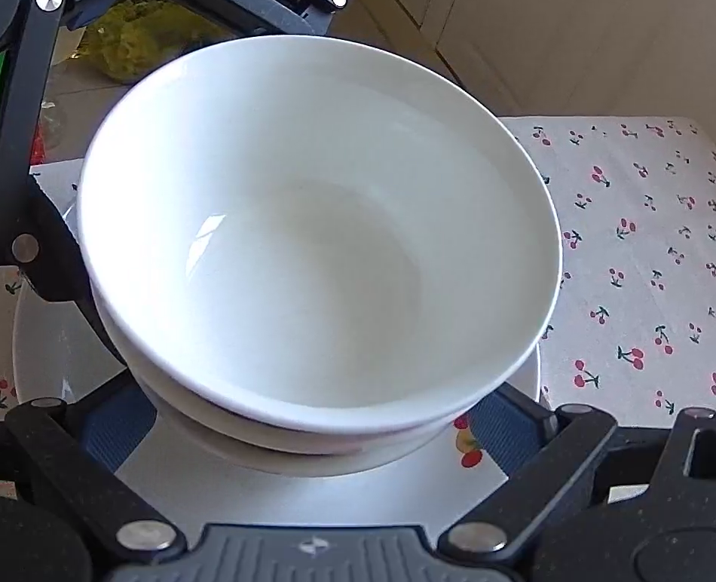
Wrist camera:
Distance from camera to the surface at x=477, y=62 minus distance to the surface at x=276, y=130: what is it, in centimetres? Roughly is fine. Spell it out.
eighty-nine centimetres
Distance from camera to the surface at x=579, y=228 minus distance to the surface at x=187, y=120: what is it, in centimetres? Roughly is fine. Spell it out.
eighteen centimetres
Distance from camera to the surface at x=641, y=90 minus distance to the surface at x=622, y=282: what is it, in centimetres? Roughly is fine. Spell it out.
forty-one centimetres
